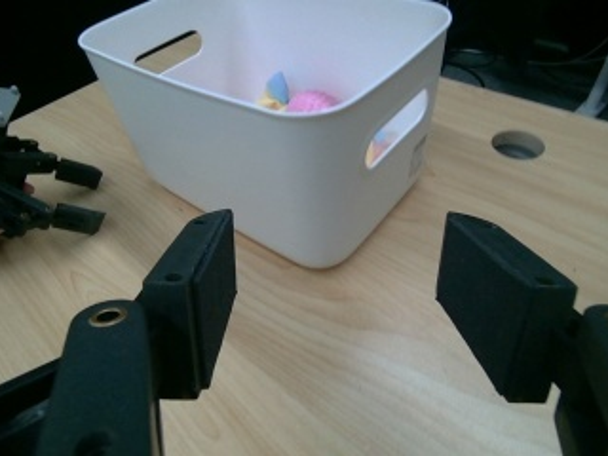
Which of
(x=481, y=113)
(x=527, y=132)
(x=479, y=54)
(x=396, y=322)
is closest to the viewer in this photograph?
(x=396, y=322)

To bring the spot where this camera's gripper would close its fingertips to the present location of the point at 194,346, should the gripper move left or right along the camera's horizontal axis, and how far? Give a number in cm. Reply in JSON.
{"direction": "left", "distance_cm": 2.8}

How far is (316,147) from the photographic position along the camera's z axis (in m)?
0.228

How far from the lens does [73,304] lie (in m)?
0.331

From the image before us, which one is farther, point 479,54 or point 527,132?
point 479,54

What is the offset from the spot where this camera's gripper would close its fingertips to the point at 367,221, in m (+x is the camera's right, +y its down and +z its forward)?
(0.040, -0.011, 0.201)

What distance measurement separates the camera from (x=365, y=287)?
1.028 feet

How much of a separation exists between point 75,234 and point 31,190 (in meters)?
0.071

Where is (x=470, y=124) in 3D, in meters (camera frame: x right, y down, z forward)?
(0.179, -0.112, 0.445)

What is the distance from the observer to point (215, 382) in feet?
0.897

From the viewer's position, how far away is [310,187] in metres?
0.251

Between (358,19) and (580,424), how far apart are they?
355 mm

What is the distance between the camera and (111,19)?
34.9cm

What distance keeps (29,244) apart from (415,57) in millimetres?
371

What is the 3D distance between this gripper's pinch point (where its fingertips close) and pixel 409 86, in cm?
18.7

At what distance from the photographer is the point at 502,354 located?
78mm

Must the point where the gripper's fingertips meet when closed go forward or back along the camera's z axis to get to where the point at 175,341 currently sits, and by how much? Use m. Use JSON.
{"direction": "back", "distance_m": 0.040}

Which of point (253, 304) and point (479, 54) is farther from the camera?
point (479, 54)

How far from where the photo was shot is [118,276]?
347 mm

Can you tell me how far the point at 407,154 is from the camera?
318mm

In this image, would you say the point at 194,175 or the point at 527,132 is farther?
the point at 527,132

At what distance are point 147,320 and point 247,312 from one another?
0.795ft

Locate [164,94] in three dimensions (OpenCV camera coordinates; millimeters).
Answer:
(-92, -88, 272)

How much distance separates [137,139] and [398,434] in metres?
0.307

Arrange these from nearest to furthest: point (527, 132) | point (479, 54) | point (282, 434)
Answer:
point (282, 434), point (527, 132), point (479, 54)

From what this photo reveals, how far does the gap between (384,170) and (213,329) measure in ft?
0.762

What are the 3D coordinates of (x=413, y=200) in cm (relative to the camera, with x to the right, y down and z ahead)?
(9.8, -2.5, 37.2)
